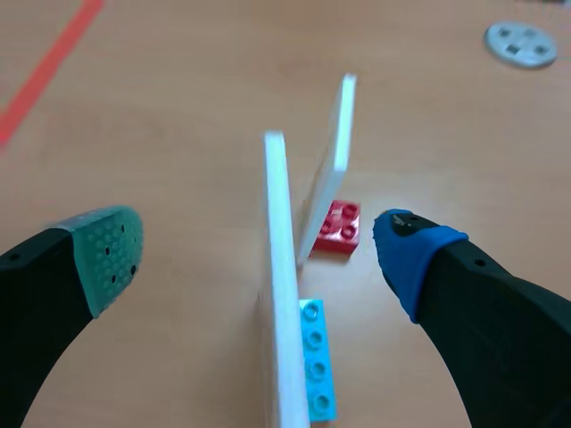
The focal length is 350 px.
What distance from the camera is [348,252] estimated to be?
0.821 feet

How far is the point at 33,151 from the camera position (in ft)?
0.915

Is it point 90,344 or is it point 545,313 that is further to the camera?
point 90,344

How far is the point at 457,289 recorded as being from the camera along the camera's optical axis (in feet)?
0.280

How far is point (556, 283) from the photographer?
251 mm

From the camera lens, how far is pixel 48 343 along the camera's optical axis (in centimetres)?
8.8

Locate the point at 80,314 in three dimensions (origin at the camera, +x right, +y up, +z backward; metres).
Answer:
(-0.060, -0.029, -0.098)

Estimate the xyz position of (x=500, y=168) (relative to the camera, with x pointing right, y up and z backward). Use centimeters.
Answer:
(18.3, 3.8, -30.3)

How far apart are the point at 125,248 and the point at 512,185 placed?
1.001 ft

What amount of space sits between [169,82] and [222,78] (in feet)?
0.166

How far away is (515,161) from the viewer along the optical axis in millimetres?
309

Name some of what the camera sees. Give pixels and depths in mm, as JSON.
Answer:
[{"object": "small red brick", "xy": [339, 228], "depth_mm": 246}, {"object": "cyan brick", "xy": [318, 360], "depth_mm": 196}]

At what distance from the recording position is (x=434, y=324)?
9.6 cm

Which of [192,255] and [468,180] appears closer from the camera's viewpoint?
[192,255]

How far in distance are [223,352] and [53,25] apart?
382 mm

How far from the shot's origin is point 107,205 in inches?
10.19

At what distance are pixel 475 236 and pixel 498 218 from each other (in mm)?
29

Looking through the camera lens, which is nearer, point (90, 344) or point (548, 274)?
point (90, 344)
